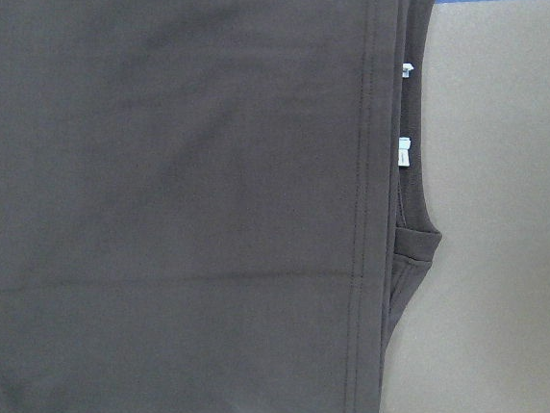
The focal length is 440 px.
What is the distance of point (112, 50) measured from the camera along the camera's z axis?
0.319 meters

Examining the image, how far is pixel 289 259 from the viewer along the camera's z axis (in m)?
0.299

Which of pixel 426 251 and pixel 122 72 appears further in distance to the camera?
pixel 122 72

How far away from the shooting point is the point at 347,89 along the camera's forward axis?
0.299 meters

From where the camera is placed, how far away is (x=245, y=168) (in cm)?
30.5

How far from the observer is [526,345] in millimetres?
281

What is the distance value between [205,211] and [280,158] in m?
0.063

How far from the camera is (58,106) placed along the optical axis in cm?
32.2

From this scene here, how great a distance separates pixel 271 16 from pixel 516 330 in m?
0.262

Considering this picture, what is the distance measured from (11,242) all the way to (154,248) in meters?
0.109

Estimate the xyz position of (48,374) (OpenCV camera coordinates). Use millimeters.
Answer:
(-161, 119, 315)

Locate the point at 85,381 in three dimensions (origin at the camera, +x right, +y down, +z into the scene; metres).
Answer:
(-0.133, 0.123, 0.311)

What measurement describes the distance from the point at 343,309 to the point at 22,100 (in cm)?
27.5

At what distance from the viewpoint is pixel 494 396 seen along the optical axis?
0.926 feet

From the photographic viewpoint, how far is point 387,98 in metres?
0.293

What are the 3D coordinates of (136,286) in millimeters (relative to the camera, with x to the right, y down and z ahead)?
(-97, 56, 310)

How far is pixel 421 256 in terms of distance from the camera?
0.288 m

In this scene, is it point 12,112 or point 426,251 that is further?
point 12,112

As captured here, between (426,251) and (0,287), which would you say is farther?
(0,287)

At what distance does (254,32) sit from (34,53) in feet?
0.540

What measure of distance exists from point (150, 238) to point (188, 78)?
11.5cm
